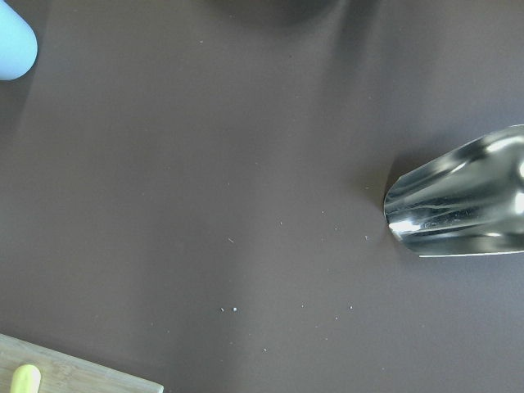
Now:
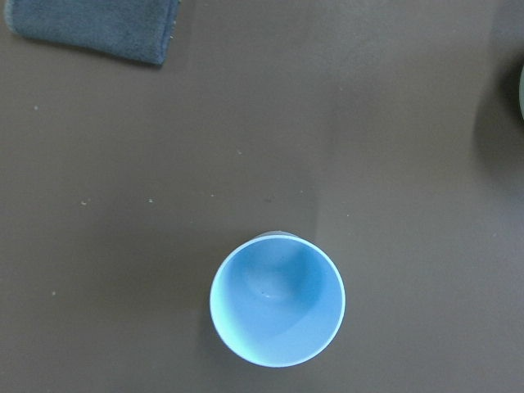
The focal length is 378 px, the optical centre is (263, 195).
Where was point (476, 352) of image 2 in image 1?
[175, 146]
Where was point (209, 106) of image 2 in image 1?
out of view
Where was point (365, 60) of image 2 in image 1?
out of view
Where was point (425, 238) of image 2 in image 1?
[140, 38]
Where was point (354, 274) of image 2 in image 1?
[75, 64]
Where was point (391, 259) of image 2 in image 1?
[109, 54]
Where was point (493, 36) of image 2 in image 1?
out of view
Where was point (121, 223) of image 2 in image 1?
out of view
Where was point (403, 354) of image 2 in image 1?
[111, 141]
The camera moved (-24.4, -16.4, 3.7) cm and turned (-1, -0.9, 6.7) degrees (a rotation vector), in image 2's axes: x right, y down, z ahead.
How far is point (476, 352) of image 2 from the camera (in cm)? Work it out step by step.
Match in image 1: (175, 146)
Lens distortion: small
Without the rotation = (175, 146) rotated by (1, 0.9, -6.7) degrees = (176, 150)
Parallax in x = 176 − 476 = -300 px
Pixels from centre = 176 − 263 = -87 px
Depth = (focal length × move right − pixels from centre × move ahead) ÷ parallax = (378 × (-24.4) − (-87) × 3.7) ÷ (-300) = (-9223.2 − (-321.9)) ÷ (-300) = -8901.3 ÷ (-300) = 29.7 cm
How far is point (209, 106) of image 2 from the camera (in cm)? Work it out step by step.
Match in image 1: out of view, so can't triangulate
Depth by eye ≈ 29.4 cm
